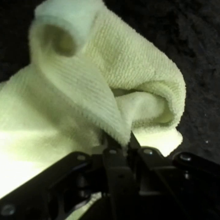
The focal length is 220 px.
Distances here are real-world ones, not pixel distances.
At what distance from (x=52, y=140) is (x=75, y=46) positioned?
0.213 feet

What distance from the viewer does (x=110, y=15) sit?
0.480 feet

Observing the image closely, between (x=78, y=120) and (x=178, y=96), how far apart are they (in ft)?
0.249

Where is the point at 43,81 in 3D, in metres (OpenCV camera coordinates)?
(-0.043, -0.018, 0.139)

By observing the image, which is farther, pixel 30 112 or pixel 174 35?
pixel 174 35

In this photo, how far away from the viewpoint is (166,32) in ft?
0.587

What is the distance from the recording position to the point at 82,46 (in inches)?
5.50

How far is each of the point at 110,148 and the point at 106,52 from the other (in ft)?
0.204

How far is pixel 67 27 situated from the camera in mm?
131

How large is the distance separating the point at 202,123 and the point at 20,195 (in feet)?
0.652

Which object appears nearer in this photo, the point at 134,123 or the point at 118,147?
the point at 118,147

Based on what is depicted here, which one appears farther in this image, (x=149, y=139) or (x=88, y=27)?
(x=149, y=139)

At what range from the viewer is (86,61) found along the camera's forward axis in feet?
0.474

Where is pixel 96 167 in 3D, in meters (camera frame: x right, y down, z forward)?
(-0.008, 0.031, 0.122)

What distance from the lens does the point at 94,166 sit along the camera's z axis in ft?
0.399

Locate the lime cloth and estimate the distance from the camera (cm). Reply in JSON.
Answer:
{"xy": [61, 107], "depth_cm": 14.5}

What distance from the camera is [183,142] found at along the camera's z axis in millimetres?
248

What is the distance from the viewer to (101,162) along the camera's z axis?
0.121m
